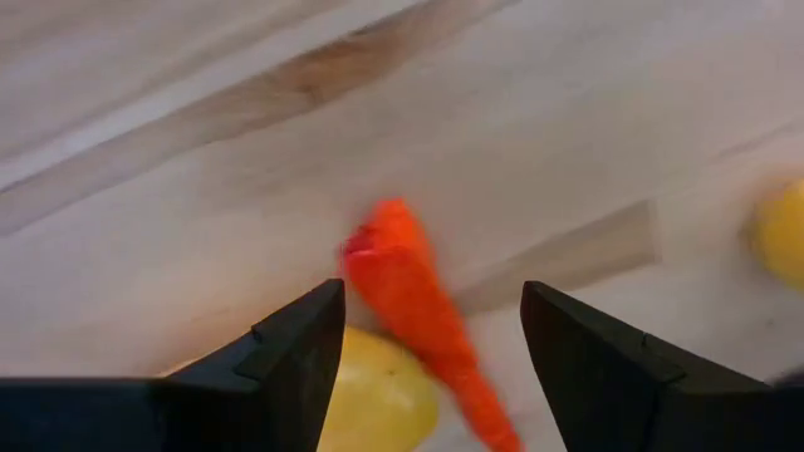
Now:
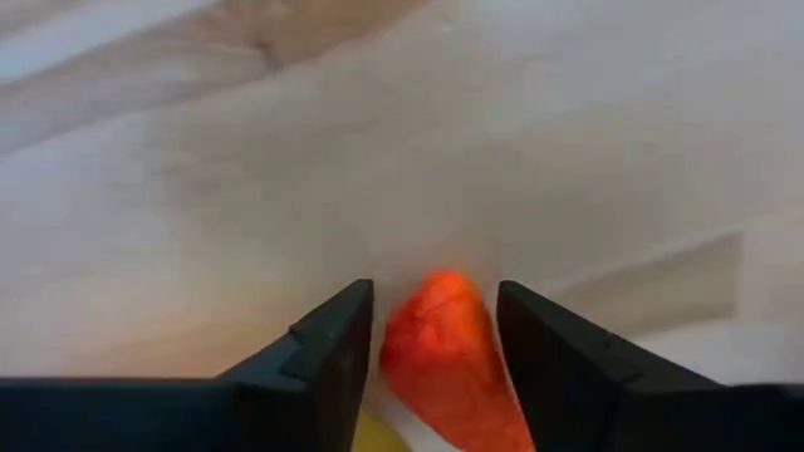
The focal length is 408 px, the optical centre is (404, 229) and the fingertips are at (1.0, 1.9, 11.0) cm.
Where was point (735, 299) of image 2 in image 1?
[650, 251]
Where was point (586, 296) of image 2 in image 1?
[531, 258]
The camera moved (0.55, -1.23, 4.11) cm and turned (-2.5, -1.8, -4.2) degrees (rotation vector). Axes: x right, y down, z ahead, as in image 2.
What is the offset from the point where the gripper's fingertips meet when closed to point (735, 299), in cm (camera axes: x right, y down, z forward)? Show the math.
Same point in image 1: (650, 251)
Lens distortion: small
With the camera's turn undone = (650, 251) rotated by (2.5, 1.8, 4.2) degrees = (666, 252)
Disparity in x = 666 - 735 = -69 px
Pixels from centre = 666 - 404 = 262 px
Depth = (focal length · move right - pixels from centre · move ahead) / disparity = (408 · 0.55 - 262 · 4.11) / (-69) = (224.4 - 1076.82) / (-69) = -852.42 / (-69) = 12.4 cm
Right of the camera = (x - centre x) · depth / focal length = (735 - 404) · 12.4 / 408 = 10.1 cm
Down from the camera = (y - centre y) · depth / focal length = (299 - 229) · 12.4 / 408 = 2.1 cm
From the fingertips = (right, down, depth) - fingertips = (10.1, 2.1, 12.4) - (1.0, 1.9, 11.0) = (9.1, 0.2, 1.4) cm
Between the fingers? no
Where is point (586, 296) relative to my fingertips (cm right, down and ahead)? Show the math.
Same point in image 1: (531, 258)
Lens distortion: small
With the camera's turn undone = (531, 258) rotated by (2.5, 1.8, 4.2) degrees = (543, 250)
Disparity in y = 250 - 296 = -46 px
Pixels from centre = 250 - 229 = 21 px
Depth = (focal length · move down - pixels from centre · move ahead) / disparity = (408 · (-1.23) - 21 · 4.11) / (-46) = (-501.84 - 86.31) / (-46) = -588.15 / (-46) = 12.8 cm
Right of the camera = (x - centre x) · depth / focal length = (586 - 404) · 12.8 / 408 = 5.7 cm
Down from the camera = (y - centre y) · depth / focal length = (296 - 229) · 12.8 / 408 = 2.1 cm
From the fingertips = (right, down, depth) - fingertips = (5.7, 2.1, 12.8) - (1.0, 1.9, 11.0) = (4.7, 0.2, 1.8) cm
Between the fingers? no
